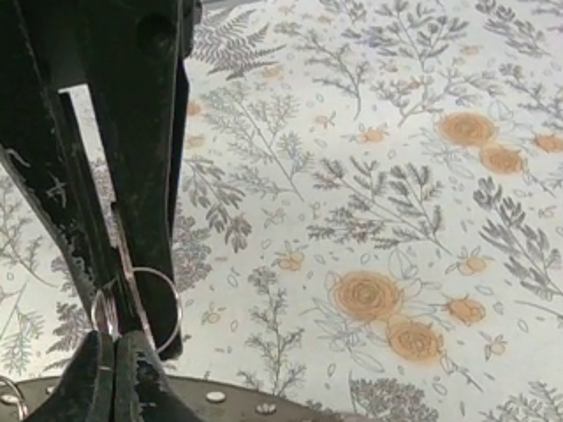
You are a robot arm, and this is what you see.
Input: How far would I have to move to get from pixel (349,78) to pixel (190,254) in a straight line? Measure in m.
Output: 0.23m
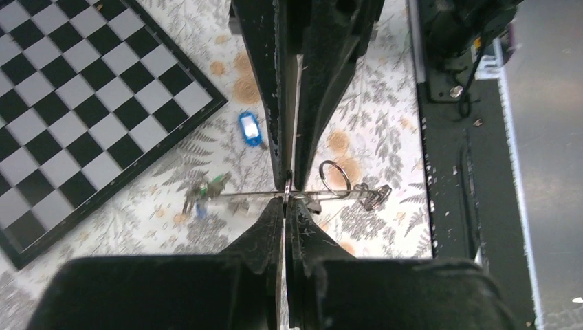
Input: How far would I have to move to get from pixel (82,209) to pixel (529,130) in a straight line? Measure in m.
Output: 0.60m
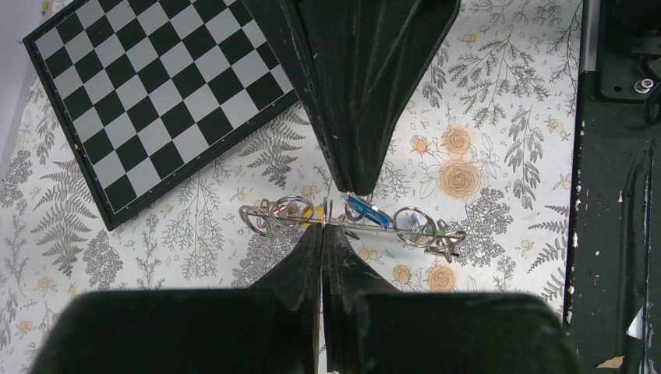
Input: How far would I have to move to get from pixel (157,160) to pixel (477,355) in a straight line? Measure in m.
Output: 0.43m
